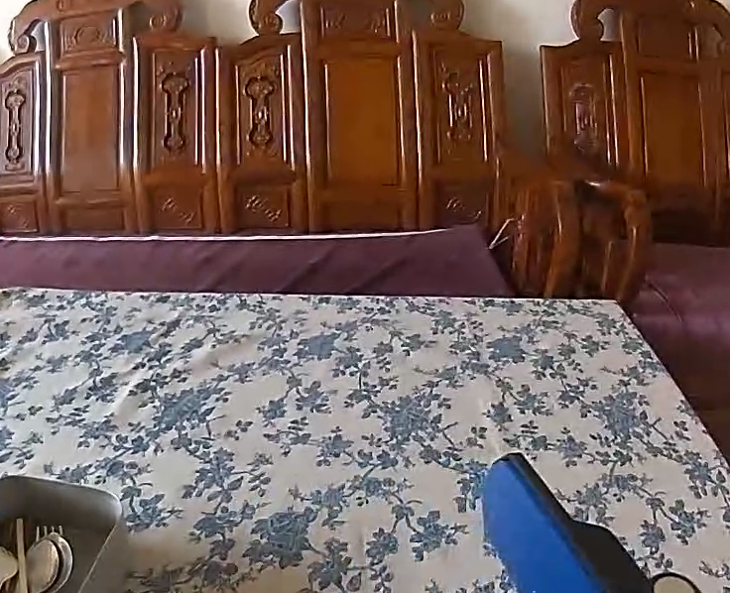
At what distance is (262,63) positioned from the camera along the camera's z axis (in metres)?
1.413

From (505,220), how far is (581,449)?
2.951 ft

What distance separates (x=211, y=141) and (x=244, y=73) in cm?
18.9

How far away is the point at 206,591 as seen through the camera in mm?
394

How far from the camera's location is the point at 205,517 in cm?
46.4

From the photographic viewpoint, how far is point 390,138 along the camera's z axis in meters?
1.432

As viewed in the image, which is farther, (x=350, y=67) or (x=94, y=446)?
(x=350, y=67)

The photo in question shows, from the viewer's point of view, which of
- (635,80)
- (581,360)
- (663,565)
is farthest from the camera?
(635,80)

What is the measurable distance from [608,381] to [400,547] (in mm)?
349

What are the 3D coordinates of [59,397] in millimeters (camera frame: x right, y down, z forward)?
(-333, 114, 606)

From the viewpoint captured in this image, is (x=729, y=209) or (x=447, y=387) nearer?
(x=447, y=387)

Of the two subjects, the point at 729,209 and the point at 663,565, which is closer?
the point at 663,565

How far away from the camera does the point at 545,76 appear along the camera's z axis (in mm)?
1398

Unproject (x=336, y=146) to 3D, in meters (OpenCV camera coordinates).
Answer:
(-0.061, -0.360, 1.442)

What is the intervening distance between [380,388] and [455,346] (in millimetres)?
133

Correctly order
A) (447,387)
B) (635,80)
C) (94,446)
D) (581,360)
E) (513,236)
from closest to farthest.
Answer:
(94,446)
(447,387)
(581,360)
(513,236)
(635,80)

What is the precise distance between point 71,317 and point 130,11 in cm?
98.8

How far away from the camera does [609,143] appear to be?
1411mm

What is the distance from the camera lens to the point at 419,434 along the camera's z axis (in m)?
0.579

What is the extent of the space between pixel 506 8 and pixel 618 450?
3.951ft

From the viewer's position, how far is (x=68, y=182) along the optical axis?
4.843 ft

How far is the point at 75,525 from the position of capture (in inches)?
16.53

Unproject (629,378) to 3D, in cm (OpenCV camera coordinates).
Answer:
(31.7, 9.4, 67.3)
